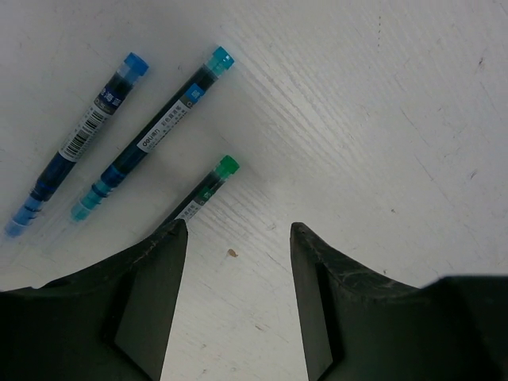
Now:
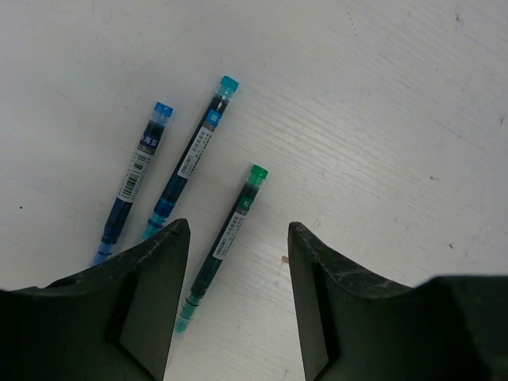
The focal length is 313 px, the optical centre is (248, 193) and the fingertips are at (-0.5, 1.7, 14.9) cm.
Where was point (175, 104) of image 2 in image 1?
[152, 61]
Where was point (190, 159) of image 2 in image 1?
[157, 133]
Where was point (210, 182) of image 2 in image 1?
[172, 160]
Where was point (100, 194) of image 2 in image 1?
[36, 139]
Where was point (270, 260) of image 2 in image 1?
[216, 250]
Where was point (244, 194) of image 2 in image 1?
[207, 185]
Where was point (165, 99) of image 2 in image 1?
[141, 51]
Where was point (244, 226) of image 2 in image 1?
[197, 215]
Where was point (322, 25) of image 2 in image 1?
[348, 21]
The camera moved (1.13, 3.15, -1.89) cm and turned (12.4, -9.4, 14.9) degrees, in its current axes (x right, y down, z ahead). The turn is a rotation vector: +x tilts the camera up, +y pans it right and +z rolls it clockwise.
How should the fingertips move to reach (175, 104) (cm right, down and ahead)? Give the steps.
Match in image 1: (152, 61)
Lens distortion: small
Without the rotation = (152, 61) rotated by (-12.4, 9.4, -14.9) degrees = (190, 158)
Disparity in y = 158 - 104 = 54 px
Pixels from centre = 158 - 193 = -35 px
Depth = (focal length * move down - pixels from centre * move ahead) / disparity = (313 * 3.15 - (-35) * (-1.89)) / 54 = (985.95 - 66.15) / 54 = 919.8 / 54 = 17.0 cm
Right of the camera = (x - centre x) * depth / focal length = (175 - 248) * 17.0 / 313 = -4.0 cm
Down from the camera = (y - centre y) * depth / focal length = (104 - 193) * 17.0 / 313 = -4.8 cm
Offset = (right, down, depth) - fingertips = (-4.0, -4.8, 17.0) - (-0.5, 1.7, 14.9) = (-3.5, -6.5, 2.1) cm
Is that point where the fingertips would close? no
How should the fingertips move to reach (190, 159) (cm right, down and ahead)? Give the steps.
Match in image 1: (157, 133)
Lens distortion: small
Without the rotation = (157, 133) rotated by (-12.4, 9.4, -14.9) degrees = (208, 219)
Disparity in y = 219 - 159 = 60 px
Pixels from centre = 219 - 193 = 26 px
Depth = (focal length * move down - pixels from centre * move ahead) / disparity = (313 * 3.15 - 26 * (-1.89)) / 60 = (985.95 - (-49.14)) / 60 = 1035.09 / 60 = 17.3 cm
Right of the camera = (x - centre x) * depth / focal length = (190 - 248) * 17.3 / 313 = -3.2 cm
Down from the camera = (y - centre y) * depth / focal length = (159 - 193) * 17.3 / 313 = -1.9 cm
Offset = (right, down, depth) - fingertips = (-3.2, -1.9, 17.3) - (-0.5, 1.7, 14.9) = (-2.7, -3.6, 2.4) cm
Is that point where the fingertips would close? no
